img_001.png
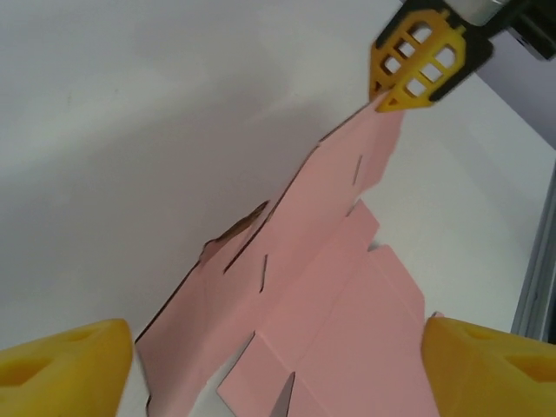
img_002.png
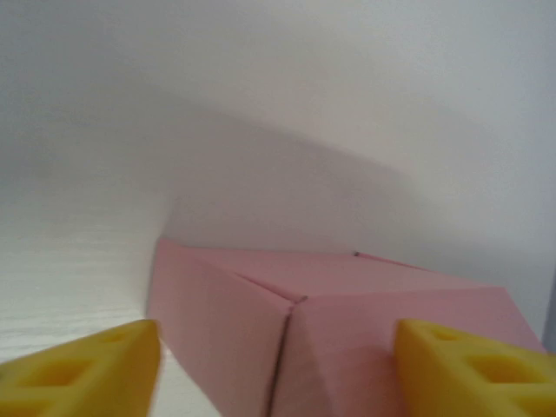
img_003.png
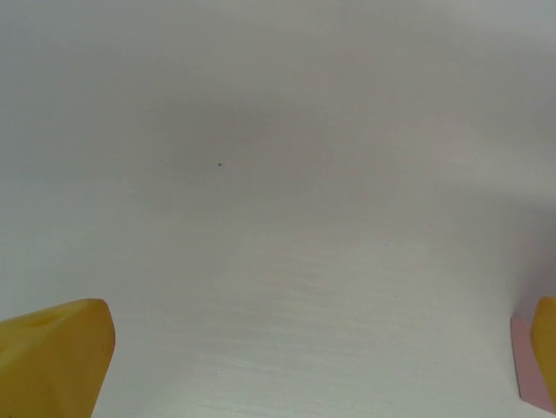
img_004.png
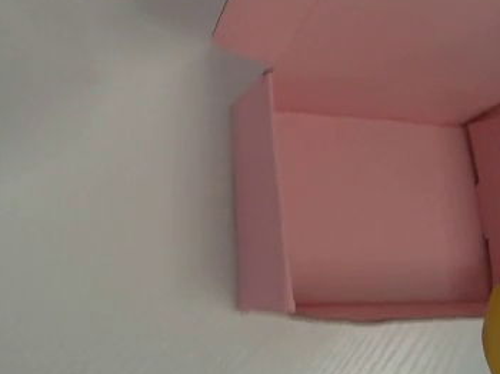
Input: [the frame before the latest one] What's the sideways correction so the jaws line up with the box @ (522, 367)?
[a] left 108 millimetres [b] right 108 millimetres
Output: [b] right 108 millimetres
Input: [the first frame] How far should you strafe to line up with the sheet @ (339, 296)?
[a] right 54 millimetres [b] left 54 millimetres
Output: [a] right 54 millimetres
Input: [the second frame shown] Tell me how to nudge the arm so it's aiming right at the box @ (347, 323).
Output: right 19 millimetres, up 1 millimetre
